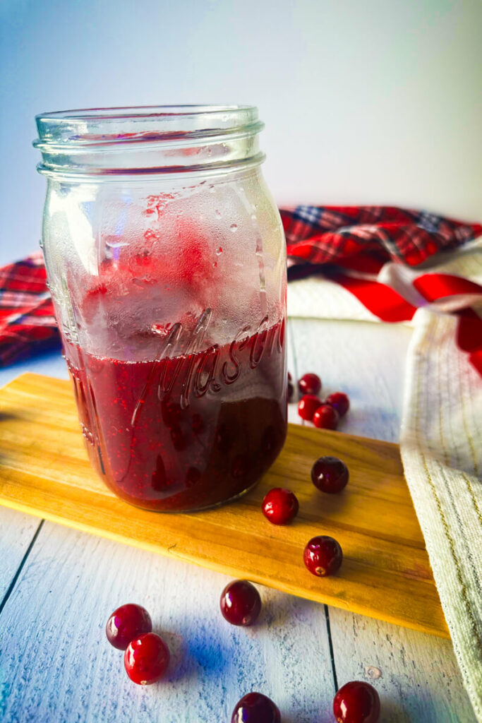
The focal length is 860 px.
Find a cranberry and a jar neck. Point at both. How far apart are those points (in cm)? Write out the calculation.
Cranberry: at (146, 659), depth: about 31.6 cm
Jar neck: at (148, 140), depth: about 31.2 cm
Gap in the image plane: about 18.9 cm
Depth gap = 31.6 - 31.2 = 0.4 cm
Straight-line distance = sqrt(gap in the image plane^2 + depth gap^2) = sqrt(18.9^2 + 0.4^2) = 18.9 cm
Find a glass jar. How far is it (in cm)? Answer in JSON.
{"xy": [167, 296], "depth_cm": 34.5}
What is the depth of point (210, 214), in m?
0.34
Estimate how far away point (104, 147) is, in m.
0.32
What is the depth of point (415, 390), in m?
0.47
